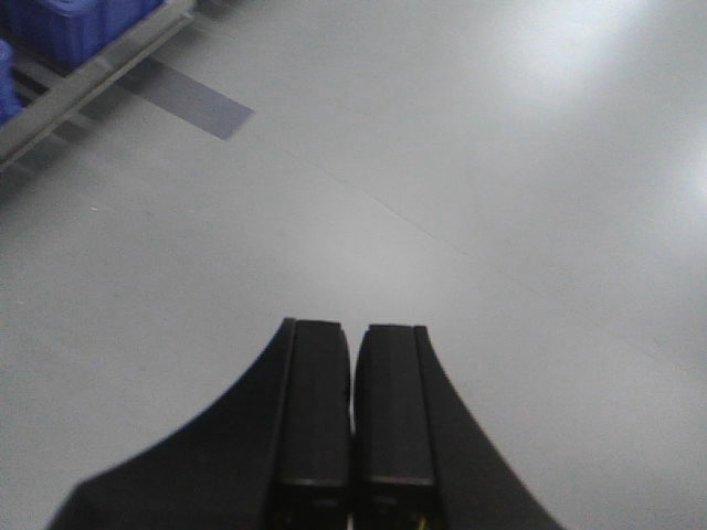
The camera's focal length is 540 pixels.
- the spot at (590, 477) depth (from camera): 1.14 m
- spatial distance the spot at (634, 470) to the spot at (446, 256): 0.60 m
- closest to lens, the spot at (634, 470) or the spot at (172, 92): the spot at (634, 470)
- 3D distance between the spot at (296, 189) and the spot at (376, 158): 0.24 m
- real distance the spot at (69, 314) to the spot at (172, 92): 0.62 m
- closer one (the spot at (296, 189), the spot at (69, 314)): the spot at (69, 314)
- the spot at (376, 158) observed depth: 1.40 m
